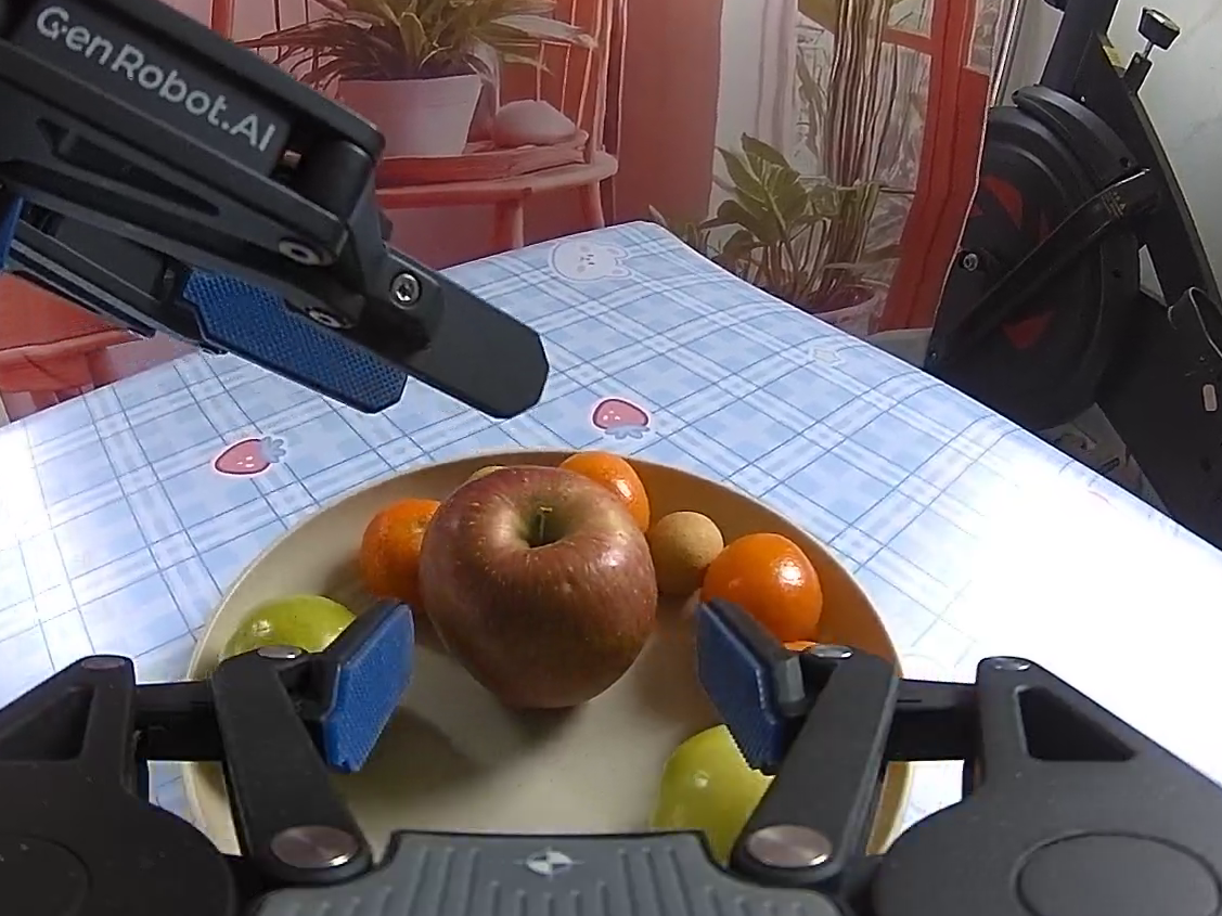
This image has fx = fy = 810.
[request] If a strip of tape covers one side edge of the picture far enough to hide the red apple @ x=540, y=582 but not the exercise bike @ x=1052, y=329, which edge is it on: left or right?
[reply] left
[request] To set a cup at the far left of the pair in the image, next to which object should it go, the exercise bike @ x=1052, y=329 or the red apple @ x=540, y=582?
[reply] the red apple
[request] A rangefinder aimed at the exercise bike @ x=1052, y=329 accidentally measured the red apple @ x=540, y=582 instead. Is the resulting reading for the exercise bike @ x=1052, y=329 too low or too high?
[reply] too low
[request] If a grayscale depth render shows close things white and distant things black, which would be whiter, the exercise bike @ x=1052, y=329 or the red apple @ x=540, y=582?
[reply] the red apple
